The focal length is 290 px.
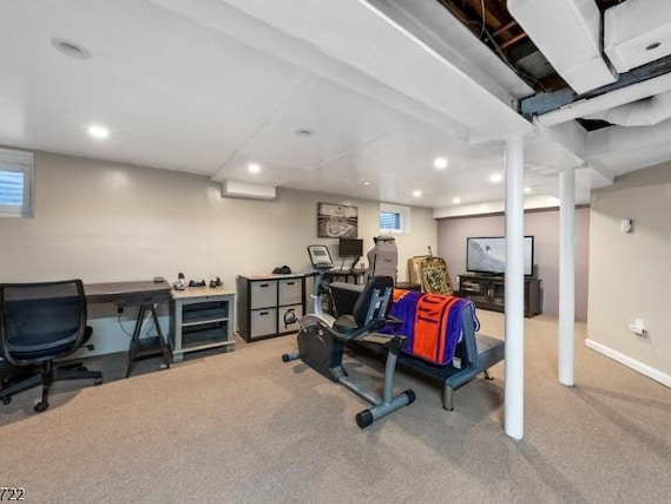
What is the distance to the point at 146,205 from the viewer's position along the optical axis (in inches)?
148

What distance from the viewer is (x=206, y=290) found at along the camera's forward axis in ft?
12.0

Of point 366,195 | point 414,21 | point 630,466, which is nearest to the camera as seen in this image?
point 414,21

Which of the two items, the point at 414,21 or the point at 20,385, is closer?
the point at 414,21

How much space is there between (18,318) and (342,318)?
2.67 meters

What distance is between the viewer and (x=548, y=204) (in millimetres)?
5211

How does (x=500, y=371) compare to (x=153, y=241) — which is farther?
(x=153, y=241)

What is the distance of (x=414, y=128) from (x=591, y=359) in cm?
334

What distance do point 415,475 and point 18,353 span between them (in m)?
3.13

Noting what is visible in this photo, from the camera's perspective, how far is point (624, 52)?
50.1 inches

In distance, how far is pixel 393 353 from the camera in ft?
7.47

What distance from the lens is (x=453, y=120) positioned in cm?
206

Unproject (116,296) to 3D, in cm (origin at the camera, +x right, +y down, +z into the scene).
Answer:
(-217, 44, 291)

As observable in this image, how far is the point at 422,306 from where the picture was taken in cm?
262

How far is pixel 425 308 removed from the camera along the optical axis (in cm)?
259

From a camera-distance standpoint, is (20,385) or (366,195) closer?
(20,385)

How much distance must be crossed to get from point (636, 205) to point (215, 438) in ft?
15.0

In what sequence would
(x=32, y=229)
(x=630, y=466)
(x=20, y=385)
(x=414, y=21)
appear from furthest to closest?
(x=32, y=229) > (x=20, y=385) > (x=630, y=466) > (x=414, y=21)

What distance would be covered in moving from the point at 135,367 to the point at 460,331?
10.8 feet

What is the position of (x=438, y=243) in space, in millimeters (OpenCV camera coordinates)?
(2660, -210, 7494)

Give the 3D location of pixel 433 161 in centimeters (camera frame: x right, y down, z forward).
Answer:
(113, -104, 333)

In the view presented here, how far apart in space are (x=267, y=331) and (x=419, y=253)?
4.38 metres

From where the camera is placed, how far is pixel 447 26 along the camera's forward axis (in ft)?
4.25
